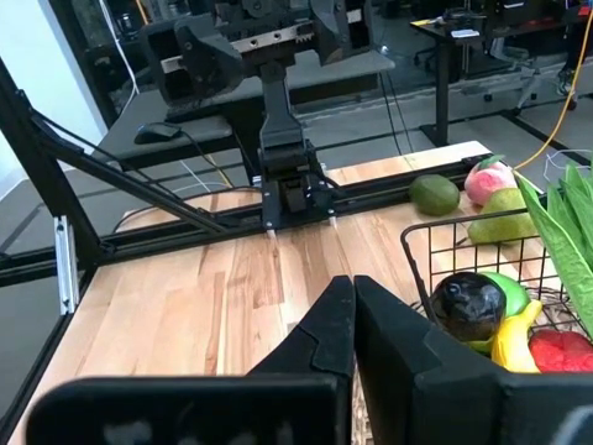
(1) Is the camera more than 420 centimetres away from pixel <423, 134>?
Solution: No.
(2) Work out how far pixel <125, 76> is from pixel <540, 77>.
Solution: Around 342.3 centimetres.
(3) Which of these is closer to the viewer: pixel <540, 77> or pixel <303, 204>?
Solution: Pixel <303, 204>.
